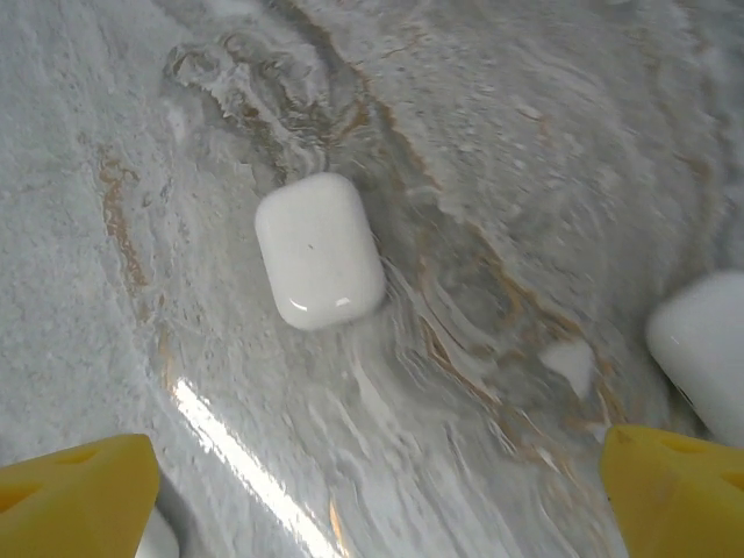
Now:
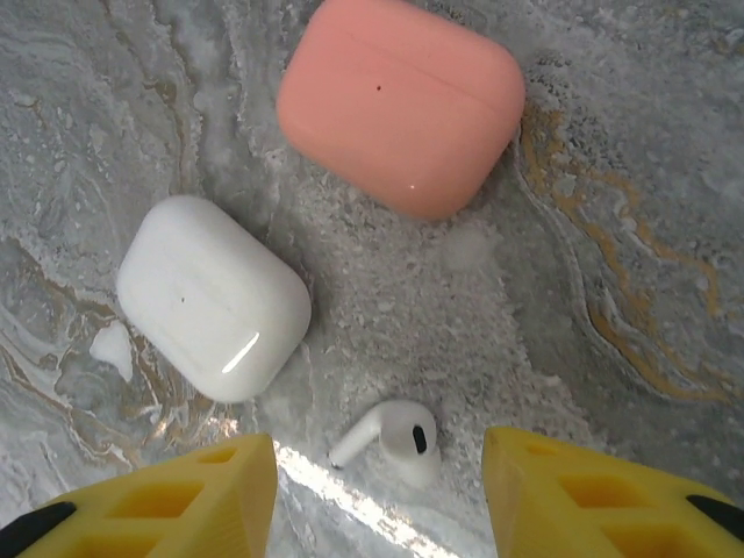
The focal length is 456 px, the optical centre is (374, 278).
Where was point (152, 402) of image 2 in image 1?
[602, 421]
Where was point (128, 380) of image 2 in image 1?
[580, 396]
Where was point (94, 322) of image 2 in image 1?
[553, 333]
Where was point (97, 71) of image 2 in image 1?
[624, 122]
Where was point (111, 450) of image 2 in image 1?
[537, 452]
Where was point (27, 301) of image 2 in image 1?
[473, 288]
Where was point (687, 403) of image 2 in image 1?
out of view
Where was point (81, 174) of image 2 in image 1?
[579, 201]
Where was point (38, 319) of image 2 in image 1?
[483, 308]
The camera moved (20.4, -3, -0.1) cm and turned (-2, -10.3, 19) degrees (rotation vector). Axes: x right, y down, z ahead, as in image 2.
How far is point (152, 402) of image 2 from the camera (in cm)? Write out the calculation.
Match in image 1: (602, 421)
Lens distortion: small
Corrected for the turn = (602, 421) rotated by (2, 10.3, -19) degrees = (750, 315)
Disparity in x = 750 - 152 = 598 px
Pixels from centre = 750 - 374 = 376 px
Depth = (focal length * move right - pixels from centre * move ahead) / disparity = (456 * 20.4 - 376 * (-0.1)) / 598 = (9302.4 - (-37.6)) / 598 = 9340 / 598 = 15.6 cm
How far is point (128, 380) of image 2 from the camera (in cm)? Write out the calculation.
Match in image 1: (580, 396)
Lens distortion: small
Corrected for the turn = (580, 396) rotated by (2, 10.3, -19) degrees = (715, 296)
Disparity in x = 715 - 128 = 587 px
Pixels from centre = 715 - 374 = 341 px
Depth = (focal length * move right - pixels from centre * move ahead) / disparity = (456 * 20.4 - 341 * (-0.1)) / 587 = (9302.4 - (-34.1)) / 587 = 9336.5 / 587 = 15.9 cm
